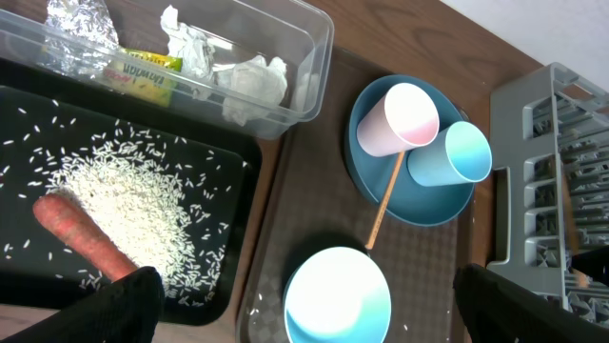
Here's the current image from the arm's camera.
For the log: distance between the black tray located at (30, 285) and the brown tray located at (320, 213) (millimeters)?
282

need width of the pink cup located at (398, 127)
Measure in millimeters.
67

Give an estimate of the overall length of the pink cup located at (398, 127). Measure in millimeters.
97

